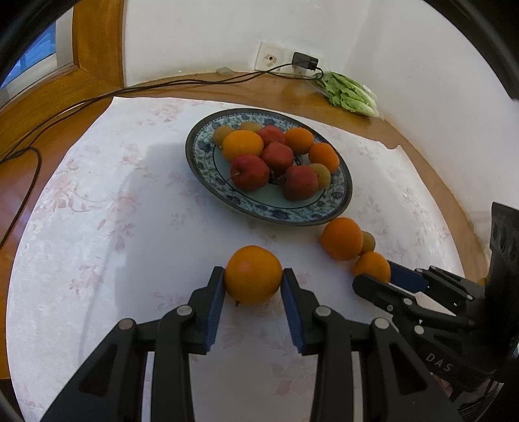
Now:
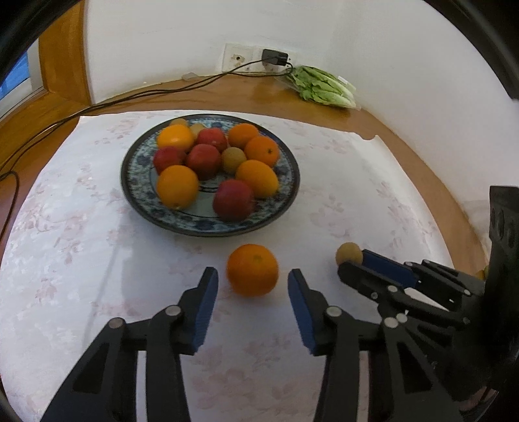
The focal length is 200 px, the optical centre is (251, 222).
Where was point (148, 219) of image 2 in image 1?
[228, 204]
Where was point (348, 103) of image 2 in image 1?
[372, 111]
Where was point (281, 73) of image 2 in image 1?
[311, 77]
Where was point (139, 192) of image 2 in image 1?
[208, 176]
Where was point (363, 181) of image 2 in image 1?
[392, 187]
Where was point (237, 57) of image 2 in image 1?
[270, 57]
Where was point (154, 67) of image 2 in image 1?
[190, 56]
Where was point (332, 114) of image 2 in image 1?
[358, 121]
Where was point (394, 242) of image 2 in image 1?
[418, 242]
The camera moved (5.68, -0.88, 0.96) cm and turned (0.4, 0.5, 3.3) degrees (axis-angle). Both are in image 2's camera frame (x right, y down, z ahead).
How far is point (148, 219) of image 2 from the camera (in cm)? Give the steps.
In image 1: (228, 204)
Lens distortion: too large to triangulate
Depth ≈ 13.1 cm
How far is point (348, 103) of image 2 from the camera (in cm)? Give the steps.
In image 1: (372, 111)
Lens distortion: too large to triangulate
Depth ≈ 39.7 cm
